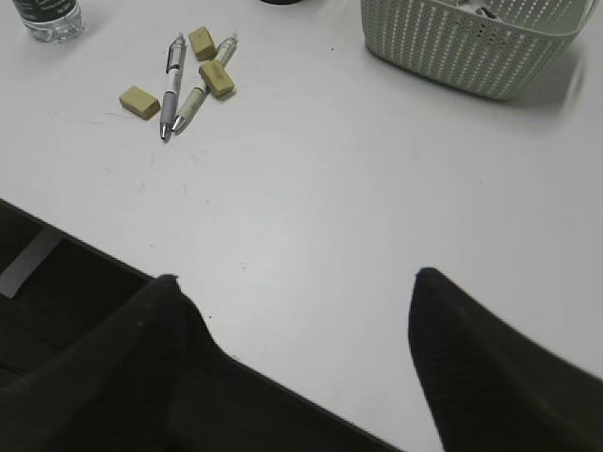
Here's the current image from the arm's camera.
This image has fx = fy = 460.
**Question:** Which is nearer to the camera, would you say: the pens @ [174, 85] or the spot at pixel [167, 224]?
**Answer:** spot at pixel [167, 224]

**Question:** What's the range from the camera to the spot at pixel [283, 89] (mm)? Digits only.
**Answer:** 464

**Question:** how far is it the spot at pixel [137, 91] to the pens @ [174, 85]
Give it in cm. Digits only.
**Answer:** 3.7

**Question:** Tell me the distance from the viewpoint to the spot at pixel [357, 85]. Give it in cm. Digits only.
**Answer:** 47.0

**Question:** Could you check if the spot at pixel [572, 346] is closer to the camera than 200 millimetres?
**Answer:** No.

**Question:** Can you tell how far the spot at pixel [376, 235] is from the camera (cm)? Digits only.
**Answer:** 37.4

